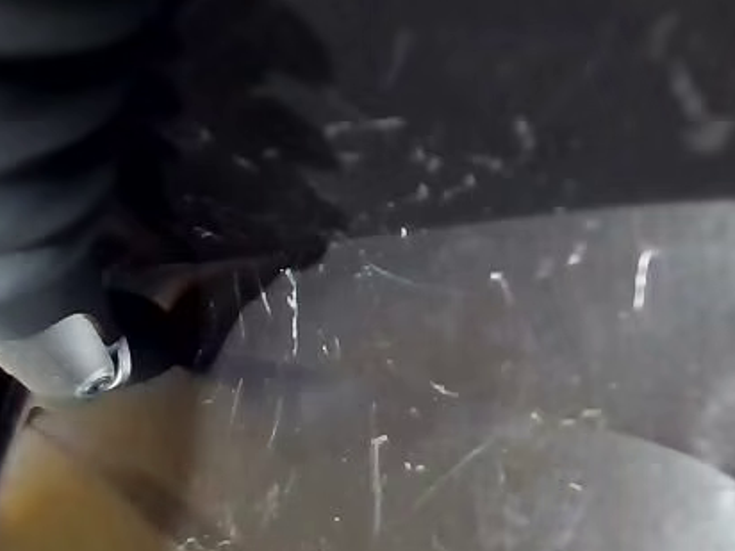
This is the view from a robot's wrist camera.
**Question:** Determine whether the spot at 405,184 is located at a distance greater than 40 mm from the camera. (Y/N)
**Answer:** Y.

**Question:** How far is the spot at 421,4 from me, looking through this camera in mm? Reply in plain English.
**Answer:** The estimated depth of the spot at 421,4 from the camera is 71 mm.

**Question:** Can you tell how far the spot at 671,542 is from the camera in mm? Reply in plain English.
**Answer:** The estimated depth of the spot at 671,542 from the camera is 67 mm.

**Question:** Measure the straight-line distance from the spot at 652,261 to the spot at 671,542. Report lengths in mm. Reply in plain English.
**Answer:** Straight-line distance, the spot at 652,261 to the spot at 671,542: 36 mm.

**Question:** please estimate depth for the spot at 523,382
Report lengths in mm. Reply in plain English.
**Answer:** The distance between the camera and the spot at 523,382 comes out to 81 mm.

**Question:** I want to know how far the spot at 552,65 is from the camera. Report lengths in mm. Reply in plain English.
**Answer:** The camera depth at the spot at 552,65 is 75 mm.

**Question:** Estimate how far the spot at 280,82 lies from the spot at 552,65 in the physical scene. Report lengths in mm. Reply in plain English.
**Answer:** The distance of the spot at 552,65 from the spot at 280,82 is about 34 mm.

